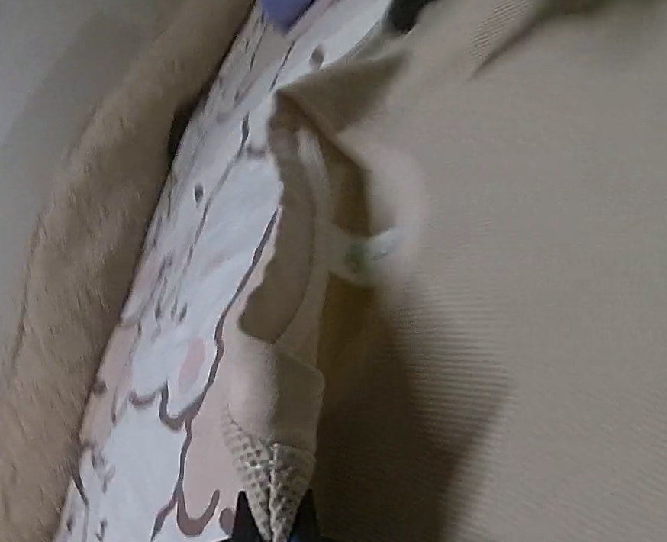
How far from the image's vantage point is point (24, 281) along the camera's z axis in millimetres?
710

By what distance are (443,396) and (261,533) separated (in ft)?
0.262

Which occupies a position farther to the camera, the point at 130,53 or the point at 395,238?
the point at 130,53

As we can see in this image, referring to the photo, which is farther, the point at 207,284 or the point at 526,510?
the point at 207,284

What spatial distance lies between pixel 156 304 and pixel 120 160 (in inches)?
13.49

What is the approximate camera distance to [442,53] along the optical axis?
0.244 m

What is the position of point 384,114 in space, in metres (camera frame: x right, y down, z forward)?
(0.031, -0.091, 0.259)

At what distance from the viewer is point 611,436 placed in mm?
104

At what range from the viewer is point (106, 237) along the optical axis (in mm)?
720

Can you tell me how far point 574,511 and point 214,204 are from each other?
1.584ft

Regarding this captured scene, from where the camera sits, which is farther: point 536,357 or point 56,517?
point 56,517

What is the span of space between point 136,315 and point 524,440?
24.58 inches

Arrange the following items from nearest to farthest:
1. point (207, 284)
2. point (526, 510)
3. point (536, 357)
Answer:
point (526, 510) < point (536, 357) < point (207, 284)

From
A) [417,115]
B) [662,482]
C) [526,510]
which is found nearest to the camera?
[662,482]

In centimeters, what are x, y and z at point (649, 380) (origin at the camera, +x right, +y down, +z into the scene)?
(8.6, 2.3, 10.3)

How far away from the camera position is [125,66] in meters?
1.108

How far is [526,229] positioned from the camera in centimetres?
16.0

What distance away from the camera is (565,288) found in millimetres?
138

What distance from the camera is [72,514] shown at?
526mm

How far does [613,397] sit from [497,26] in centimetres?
19.5

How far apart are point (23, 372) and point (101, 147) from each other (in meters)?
0.413

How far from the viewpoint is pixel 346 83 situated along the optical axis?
0.857 feet

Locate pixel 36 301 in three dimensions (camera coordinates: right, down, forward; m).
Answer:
(-0.483, 0.028, 0.657)
